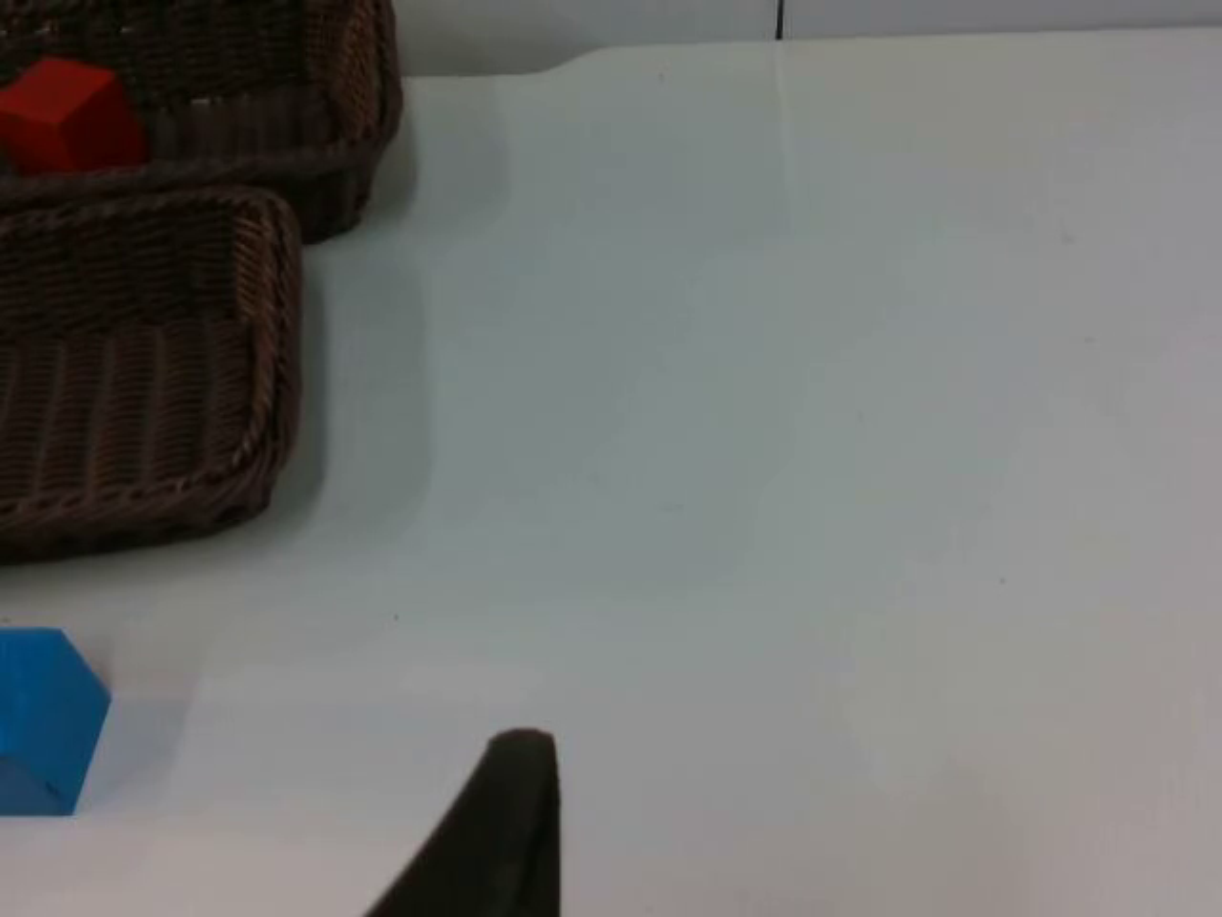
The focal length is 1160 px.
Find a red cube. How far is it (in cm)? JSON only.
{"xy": [71, 115], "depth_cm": 58.4}
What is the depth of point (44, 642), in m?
0.405
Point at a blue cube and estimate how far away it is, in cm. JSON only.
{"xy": [44, 715], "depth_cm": 39.8}
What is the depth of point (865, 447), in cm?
50.9
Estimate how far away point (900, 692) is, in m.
0.431
